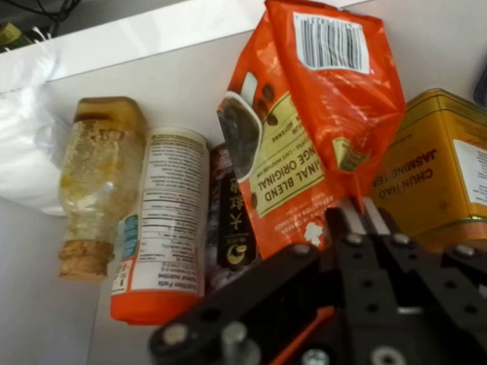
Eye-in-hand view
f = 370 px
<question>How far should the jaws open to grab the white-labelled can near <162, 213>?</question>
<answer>57 millimeters</answer>
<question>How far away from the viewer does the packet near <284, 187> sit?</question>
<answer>183 millimeters</answer>
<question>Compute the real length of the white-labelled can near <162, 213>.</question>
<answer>141 millimeters</answer>
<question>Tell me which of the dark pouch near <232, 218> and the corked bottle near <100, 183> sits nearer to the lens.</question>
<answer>The corked bottle</answer>
